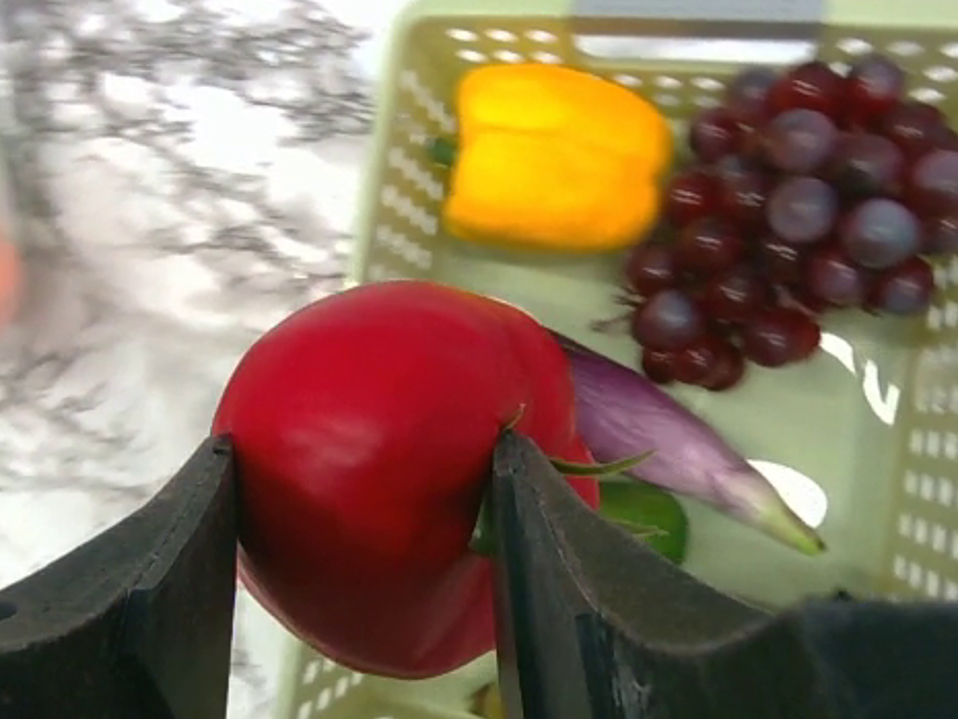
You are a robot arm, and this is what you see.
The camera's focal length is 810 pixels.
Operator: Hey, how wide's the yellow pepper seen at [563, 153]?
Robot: 0.074 meters
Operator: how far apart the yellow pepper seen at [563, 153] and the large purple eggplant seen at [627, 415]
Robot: 0.098 meters
